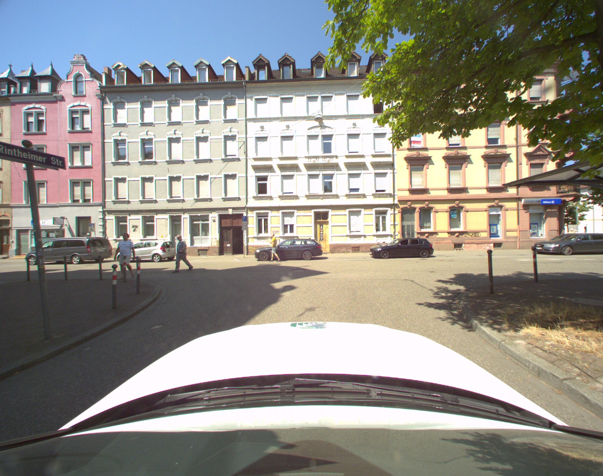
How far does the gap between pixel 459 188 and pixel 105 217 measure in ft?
106

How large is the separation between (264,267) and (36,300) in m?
7.57

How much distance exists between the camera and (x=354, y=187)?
2041cm

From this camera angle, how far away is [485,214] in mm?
19767

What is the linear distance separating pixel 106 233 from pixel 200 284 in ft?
66.1

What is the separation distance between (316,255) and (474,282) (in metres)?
9.64

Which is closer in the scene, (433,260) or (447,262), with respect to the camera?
(447,262)

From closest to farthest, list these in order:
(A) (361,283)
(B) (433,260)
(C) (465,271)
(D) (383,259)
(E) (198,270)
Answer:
1. (A) (361,283)
2. (C) (465,271)
3. (E) (198,270)
4. (B) (433,260)
5. (D) (383,259)

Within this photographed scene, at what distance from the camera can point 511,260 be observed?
40.2 feet

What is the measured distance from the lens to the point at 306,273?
9214 millimetres

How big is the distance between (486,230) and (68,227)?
3793 centimetres

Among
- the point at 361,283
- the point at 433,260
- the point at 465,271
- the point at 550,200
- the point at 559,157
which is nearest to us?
the point at 559,157

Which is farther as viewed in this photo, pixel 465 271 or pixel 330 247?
pixel 330 247

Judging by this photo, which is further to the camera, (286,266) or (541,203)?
(541,203)

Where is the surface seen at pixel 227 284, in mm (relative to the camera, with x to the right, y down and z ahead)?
(-2663, 1605, 7673)

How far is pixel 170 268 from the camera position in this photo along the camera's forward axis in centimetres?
1252

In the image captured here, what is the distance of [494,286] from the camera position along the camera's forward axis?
236 inches

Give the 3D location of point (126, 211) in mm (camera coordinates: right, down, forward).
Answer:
(-16615, -2334, 20974)

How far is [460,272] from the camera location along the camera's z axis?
342 inches

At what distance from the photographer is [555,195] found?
63.4ft

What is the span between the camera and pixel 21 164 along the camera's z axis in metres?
3.33

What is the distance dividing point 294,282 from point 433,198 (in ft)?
58.0

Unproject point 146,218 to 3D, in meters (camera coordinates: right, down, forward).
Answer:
(-14.91, -1.69, 21.11)
